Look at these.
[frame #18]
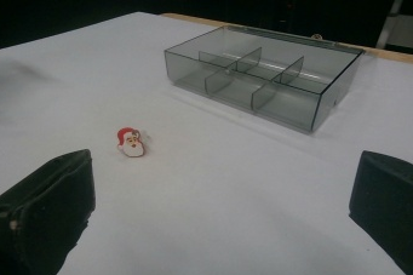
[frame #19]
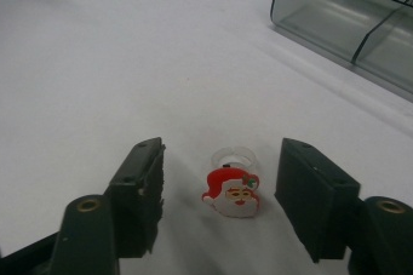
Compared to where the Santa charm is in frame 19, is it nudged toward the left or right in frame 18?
Left

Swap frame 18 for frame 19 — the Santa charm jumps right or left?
Right

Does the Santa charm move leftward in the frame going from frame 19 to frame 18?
Yes

